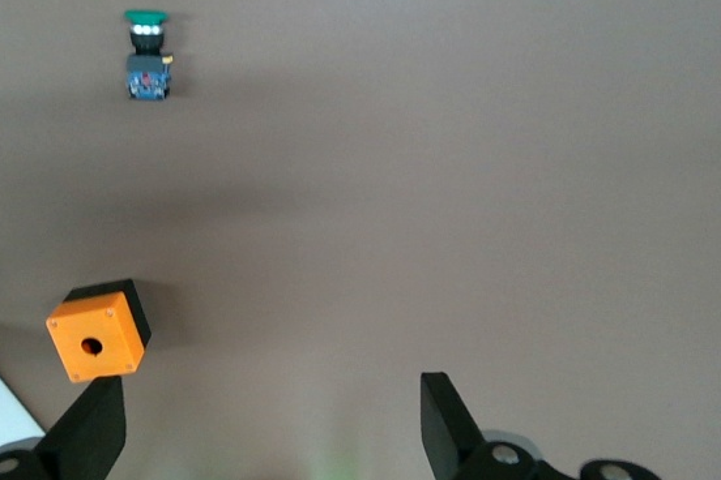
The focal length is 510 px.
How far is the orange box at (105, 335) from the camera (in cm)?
49.2
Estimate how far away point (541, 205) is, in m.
0.54
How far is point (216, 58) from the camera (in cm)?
48.3
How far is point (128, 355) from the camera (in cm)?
51.6
